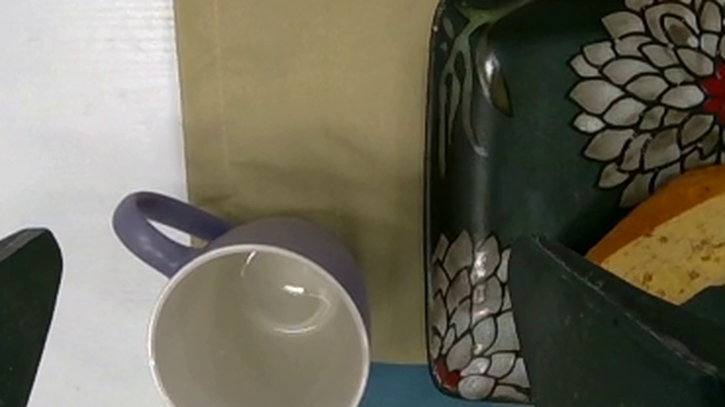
**Determine the axial distance between the fingertips and the bread at (x=718, y=220). Tell me briefly.**
Looks like 9.5 cm.

**How far should the hand move laterally to line up with the bread at (x=718, y=220)? Tell me briefly.**
Something like 16.9 cm to the right.

**how far do the fingers have to go forward to get to the dark flowered plate at (x=586, y=89)
Tell me briefly.**
16.1 cm more.

**how far forward must the claw go to be level with the purple mug at (x=261, y=341)
Tell me briefly.**
The purple mug at (x=261, y=341): 8.1 cm.

